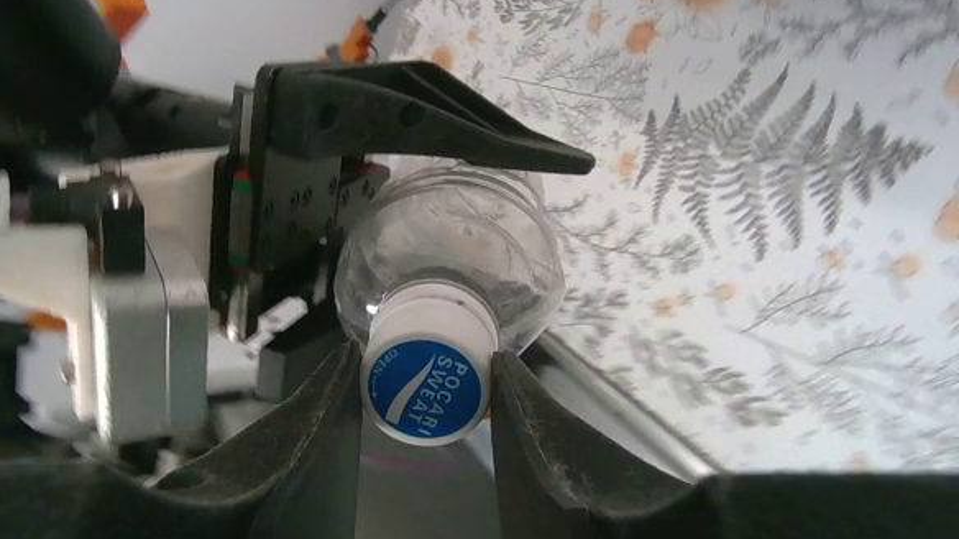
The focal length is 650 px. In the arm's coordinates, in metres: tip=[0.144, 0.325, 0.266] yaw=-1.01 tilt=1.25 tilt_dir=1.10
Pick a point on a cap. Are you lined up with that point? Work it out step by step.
Cap: at (426, 383)
Spot straight below the gripper: (911, 345)
Offset right in the image ≈ 0.010 m (measured in the arm's xy plane; from this camera angle, the point appears left of the landing spot)
Offset up in the image ≈ -0.005 m
Image right, in the arm's axes = (cos(yaw), sin(yaw)) = (cos(-1.01), sin(-1.01)) = (0.532, -0.847)
Image up, in the arm's axes = (-sin(yaw), cos(yaw)) = (0.847, 0.532)
Move = offset right × image right + offset up × image up = 0.010 × (0.532, -0.847) + (-0.005) × (0.847, 0.532) = (0.001, -0.011) m
New position = tip + move = (0.144, 0.325) + (0.001, -0.011) = (0.145, 0.314) m
Length of the move = √(0.001² + (-0.011)²) = 0.011 m
Lined up (within 0.02 m)? 0.011 < 0.02, so yes
